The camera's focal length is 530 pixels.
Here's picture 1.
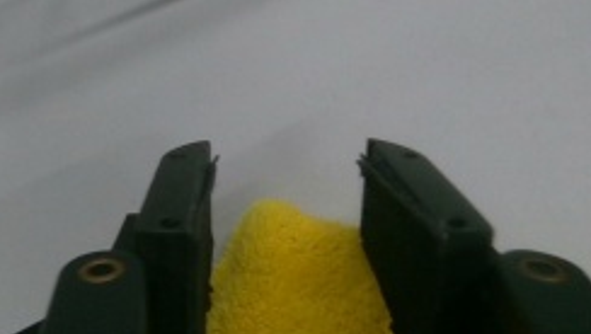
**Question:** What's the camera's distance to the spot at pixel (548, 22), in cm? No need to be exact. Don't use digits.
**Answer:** seventeen centimetres

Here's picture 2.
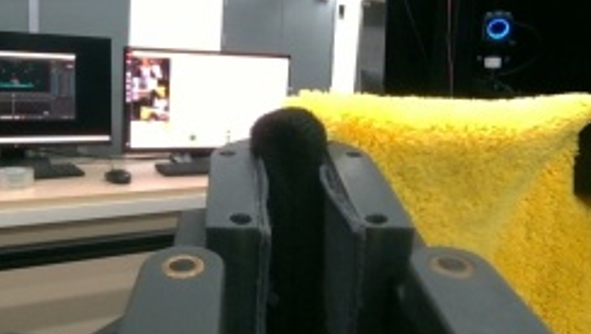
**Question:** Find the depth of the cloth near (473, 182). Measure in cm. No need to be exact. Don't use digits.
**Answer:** sixteen centimetres

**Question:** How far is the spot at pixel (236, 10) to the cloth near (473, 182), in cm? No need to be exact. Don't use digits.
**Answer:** four hundred seventy-six centimetres

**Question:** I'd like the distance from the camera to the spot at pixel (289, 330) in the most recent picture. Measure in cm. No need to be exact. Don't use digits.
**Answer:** nine centimetres

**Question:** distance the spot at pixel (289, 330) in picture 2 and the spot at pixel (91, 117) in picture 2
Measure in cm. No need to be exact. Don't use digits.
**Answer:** one hundred sixty-five centimetres

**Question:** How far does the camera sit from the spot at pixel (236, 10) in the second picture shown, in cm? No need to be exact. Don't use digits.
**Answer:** four hundred sixty-seven centimetres

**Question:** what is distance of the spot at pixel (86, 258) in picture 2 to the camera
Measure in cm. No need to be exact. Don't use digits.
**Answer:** one hundred centimetres

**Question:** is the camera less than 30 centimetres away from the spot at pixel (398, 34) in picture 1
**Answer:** yes

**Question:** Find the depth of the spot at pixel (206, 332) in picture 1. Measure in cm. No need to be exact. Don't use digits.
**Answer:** nine centimetres

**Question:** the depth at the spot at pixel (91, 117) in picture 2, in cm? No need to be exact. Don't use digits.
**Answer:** one hundred sixty centimetres

